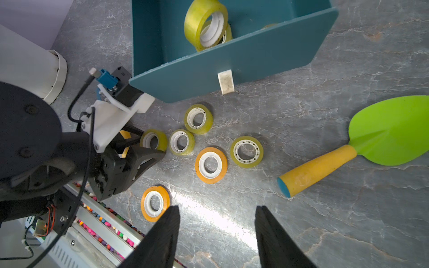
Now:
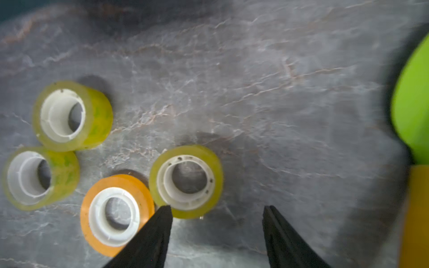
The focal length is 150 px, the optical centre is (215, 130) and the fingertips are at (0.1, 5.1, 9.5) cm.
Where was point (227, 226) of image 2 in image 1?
[262, 179]
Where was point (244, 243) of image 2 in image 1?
[271, 190]
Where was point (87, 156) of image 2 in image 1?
[198, 137]
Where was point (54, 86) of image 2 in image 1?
[194, 106]
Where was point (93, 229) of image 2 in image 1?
[200, 169]
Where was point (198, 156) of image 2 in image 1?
[253, 141]
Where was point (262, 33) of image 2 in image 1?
[289, 89]
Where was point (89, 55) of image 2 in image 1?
[205, 93]
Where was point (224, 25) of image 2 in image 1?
[270, 84]
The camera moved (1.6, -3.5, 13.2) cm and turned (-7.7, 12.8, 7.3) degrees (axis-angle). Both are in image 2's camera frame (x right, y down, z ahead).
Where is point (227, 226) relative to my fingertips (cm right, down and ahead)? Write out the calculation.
In image 1: (262, 179)
Lens distortion: small
Corrected for the turn = (262, 179) rotated by (7.7, -12.8, -7.3) degrees = (230, 152)
Parallax in y = 152 - 226 = -74 px
Pixels from centre = 152 - 130 = 22 px
Depth = (focal length · move down - pixels from centre · move ahead) / parallax = (150 · (-3.5) - 22 · 13.2) / (-74) = (-525 - 290.4) / (-74) = -815.4 / (-74) = 11.0 cm
Right of the camera ≈ 0.9 cm
Down from the camera ≈ 6.5 cm
From the fingertips = (right, down, depth) - fingertips = (0.9, 6.5, 11.0) - (0.1, 5.1, 9.5) = (0.8, 1.4, 1.5) cm
Between the fingers? no
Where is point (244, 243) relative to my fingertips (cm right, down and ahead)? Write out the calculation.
In image 1: (271, 190)
Lens distortion: small
Corrected for the turn = (271, 190) rotated by (7.7, -12.8, -7.3) degrees = (239, 160)
Parallax in y = 160 - 243 = -83 px
Pixels from centre = 160 - 130 = 30 px
Depth = (focal length · move down - pixels from centre · move ahead) / parallax = (150 · (-3.5) - 30 · 13.2) / (-83) = (-525 - 396) / (-83) = -921 / (-83) = 11.1 cm
Right of the camera ≈ 2.2 cm
Down from the camera ≈ 7.8 cm
From the fingertips = (right, down, depth) - fingertips = (2.2, 7.8, 11.1) - (0.1, 5.1, 9.5) = (2.1, 2.7, 1.6) cm
Between the fingers? no
